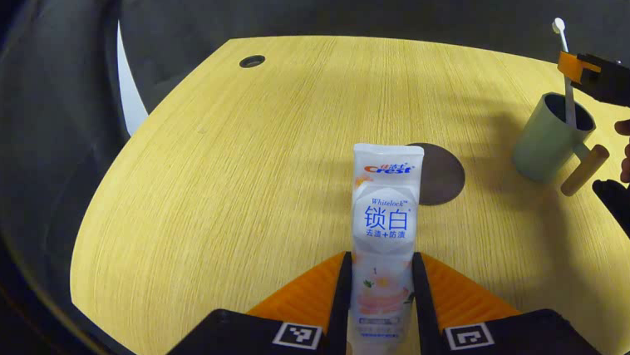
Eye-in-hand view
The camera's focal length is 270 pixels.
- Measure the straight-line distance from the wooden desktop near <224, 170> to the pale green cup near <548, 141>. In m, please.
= 0.405
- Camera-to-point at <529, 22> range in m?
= 0.345
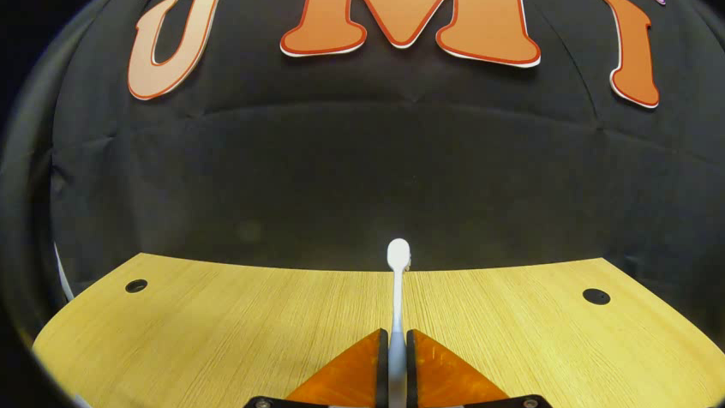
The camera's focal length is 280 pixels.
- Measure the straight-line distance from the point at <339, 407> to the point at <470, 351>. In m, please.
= 0.252
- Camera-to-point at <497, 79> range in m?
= 0.301
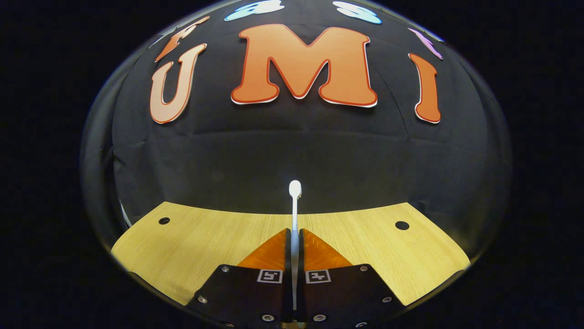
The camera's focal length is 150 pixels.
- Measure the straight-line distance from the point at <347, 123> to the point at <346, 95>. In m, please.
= 0.078
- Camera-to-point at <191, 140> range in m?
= 0.345
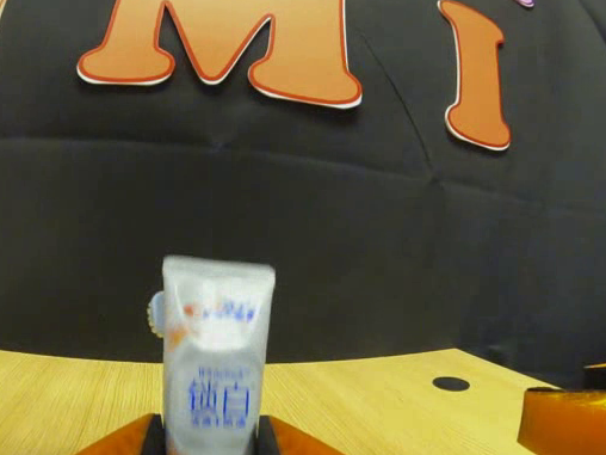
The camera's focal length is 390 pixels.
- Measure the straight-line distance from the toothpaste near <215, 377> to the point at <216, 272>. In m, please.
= 0.042
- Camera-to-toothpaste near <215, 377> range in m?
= 0.116
